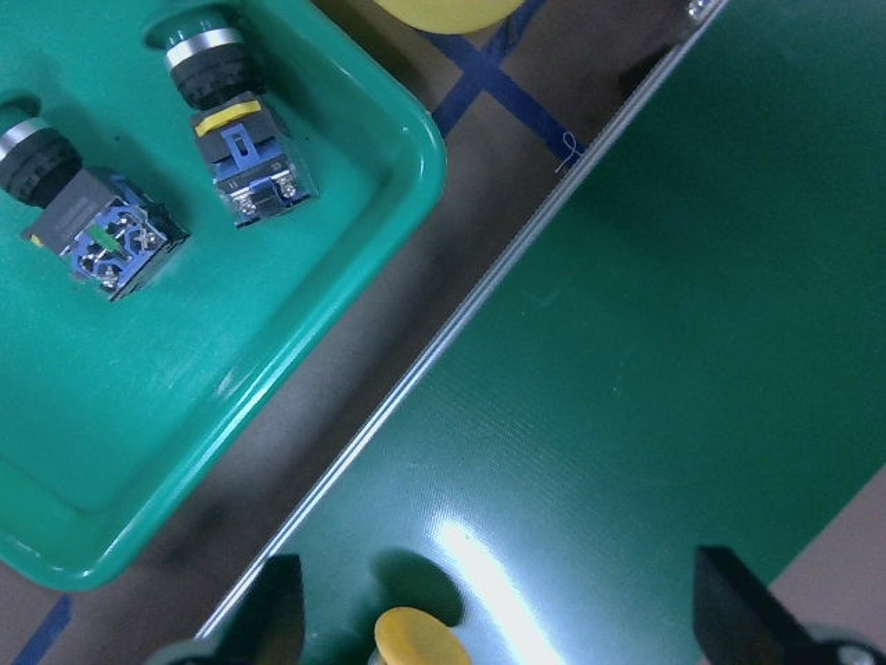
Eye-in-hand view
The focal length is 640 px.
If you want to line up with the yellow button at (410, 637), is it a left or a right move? left
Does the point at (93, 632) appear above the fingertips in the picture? nope
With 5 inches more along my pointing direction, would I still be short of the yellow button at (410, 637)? nope
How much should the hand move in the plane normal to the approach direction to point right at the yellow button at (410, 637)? left 0.9 inches, down 2.0 inches
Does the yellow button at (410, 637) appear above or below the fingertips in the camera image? below
